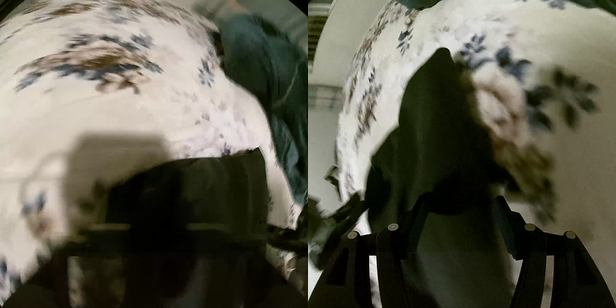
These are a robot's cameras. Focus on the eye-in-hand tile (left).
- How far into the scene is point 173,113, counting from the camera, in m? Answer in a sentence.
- Point 173,113 appears at a camera distance of 0.201 m.
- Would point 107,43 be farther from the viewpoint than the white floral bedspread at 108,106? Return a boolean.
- True
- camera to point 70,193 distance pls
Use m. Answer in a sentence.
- Relative to the camera, point 70,193 sits at a depth of 0.116 m.
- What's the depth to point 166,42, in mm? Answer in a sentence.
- The camera sees point 166,42 at a depth of 280 mm.
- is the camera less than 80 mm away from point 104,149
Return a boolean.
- False
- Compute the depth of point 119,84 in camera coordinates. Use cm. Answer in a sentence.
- Point 119,84 has a depth from the camera of 18.2 cm.
